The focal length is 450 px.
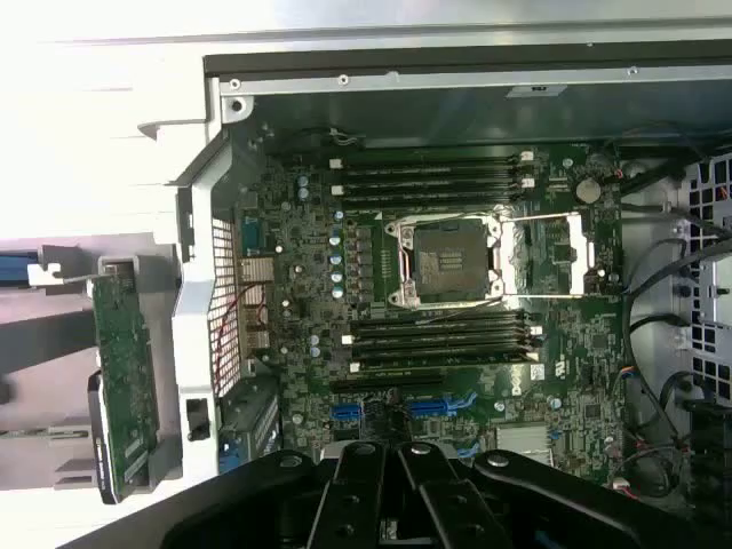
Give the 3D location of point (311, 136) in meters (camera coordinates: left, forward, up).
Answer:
(0.035, 0.299, 0.095)

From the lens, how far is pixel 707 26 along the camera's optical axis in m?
0.37

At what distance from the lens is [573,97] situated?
0.846 feet

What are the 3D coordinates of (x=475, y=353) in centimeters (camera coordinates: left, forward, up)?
(-8.8, 36.0, -5.9)

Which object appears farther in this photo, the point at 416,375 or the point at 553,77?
the point at 416,375

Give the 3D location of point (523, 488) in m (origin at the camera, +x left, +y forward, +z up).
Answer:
(-0.034, 0.095, -0.045)

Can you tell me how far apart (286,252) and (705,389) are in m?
0.36

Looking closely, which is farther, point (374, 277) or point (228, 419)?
point (374, 277)

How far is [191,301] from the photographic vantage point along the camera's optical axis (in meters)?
0.21

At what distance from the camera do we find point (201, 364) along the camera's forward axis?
0.682 feet

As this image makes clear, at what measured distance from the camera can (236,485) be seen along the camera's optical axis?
0.308 feet

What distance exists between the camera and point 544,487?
0.09 m

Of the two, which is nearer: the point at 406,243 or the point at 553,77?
the point at 553,77

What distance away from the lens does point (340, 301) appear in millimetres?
359

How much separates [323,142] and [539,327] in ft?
0.71

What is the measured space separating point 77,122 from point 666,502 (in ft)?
1.90

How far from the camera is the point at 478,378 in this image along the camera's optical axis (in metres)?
0.36

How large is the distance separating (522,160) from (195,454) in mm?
297

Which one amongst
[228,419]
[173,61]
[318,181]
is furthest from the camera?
[318,181]

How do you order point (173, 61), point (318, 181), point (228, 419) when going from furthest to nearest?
point (318, 181), point (228, 419), point (173, 61)

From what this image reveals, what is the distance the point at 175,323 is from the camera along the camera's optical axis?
0.21 m

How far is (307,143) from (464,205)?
5.20 inches

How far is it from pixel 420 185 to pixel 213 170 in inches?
7.14
